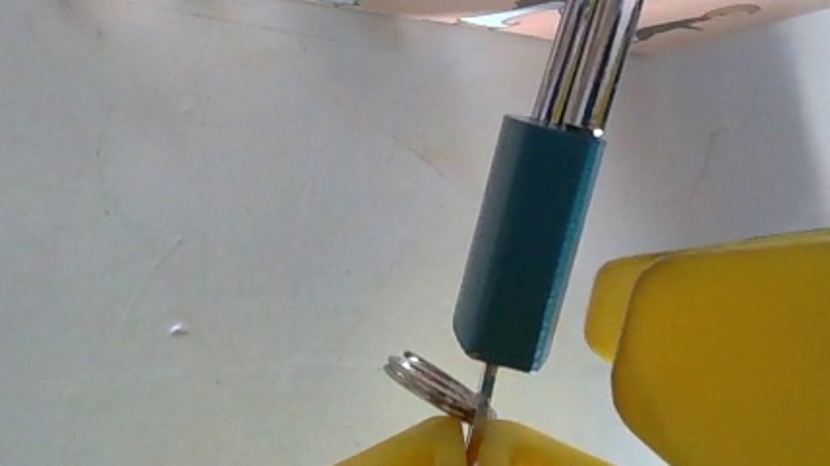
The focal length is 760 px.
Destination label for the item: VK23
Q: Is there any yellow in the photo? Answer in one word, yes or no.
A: Yes
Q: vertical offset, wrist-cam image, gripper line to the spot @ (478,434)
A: 8 mm up
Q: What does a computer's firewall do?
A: It monitors network traffic and blocks connections that aren't allowed.
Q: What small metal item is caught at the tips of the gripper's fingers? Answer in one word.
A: Ring
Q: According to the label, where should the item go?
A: To VK23
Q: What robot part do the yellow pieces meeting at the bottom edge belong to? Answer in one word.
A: Gripper
